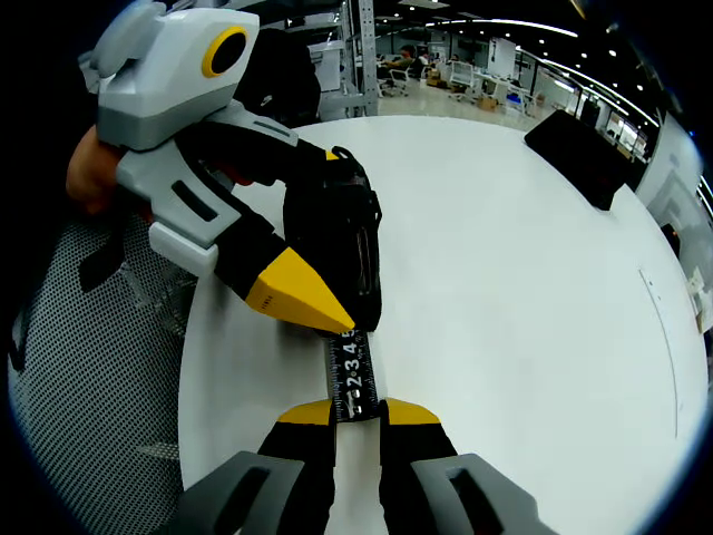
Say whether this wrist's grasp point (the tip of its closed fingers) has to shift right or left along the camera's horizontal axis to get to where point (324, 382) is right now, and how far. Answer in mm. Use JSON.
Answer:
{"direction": "left", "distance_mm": 25}

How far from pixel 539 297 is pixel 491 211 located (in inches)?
4.15

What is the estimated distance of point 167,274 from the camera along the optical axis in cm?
18.1

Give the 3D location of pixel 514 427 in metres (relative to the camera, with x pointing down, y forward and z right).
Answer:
(0.091, 0.103, 0.097)

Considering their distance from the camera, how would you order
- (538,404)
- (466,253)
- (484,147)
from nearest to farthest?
1. (538,404)
2. (466,253)
3. (484,147)

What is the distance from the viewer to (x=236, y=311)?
0.16m

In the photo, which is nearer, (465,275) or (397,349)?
(397,349)

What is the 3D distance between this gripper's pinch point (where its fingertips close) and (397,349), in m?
0.03

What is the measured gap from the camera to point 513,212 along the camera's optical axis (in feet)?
0.69

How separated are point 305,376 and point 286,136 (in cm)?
16.7

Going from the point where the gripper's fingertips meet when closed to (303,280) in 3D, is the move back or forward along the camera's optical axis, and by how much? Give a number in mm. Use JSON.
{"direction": "back", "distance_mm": 29}

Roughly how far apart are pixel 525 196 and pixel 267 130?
28.6cm

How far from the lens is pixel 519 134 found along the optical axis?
36.9 centimetres

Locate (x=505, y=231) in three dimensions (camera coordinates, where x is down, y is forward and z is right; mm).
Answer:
(-49, 192, 141)

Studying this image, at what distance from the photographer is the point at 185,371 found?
5.39 inches

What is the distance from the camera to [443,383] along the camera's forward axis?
0.12 meters

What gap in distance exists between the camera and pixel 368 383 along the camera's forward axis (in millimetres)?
109

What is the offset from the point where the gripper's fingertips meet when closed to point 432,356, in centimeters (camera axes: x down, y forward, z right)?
(-1.6, 1.0, 4.2)

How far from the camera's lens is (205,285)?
0.18m

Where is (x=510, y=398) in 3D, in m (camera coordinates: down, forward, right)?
(0.074, 0.113, 0.096)

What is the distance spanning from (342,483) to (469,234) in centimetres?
21.1

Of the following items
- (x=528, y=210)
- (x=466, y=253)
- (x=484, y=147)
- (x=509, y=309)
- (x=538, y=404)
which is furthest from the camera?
(x=484, y=147)

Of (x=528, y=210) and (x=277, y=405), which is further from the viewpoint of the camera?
(x=528, y=210)

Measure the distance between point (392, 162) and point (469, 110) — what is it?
11.138ft

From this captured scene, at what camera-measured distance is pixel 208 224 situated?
7.8 cm

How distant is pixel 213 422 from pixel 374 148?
1.197 feet

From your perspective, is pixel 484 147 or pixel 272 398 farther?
pixel 484 147
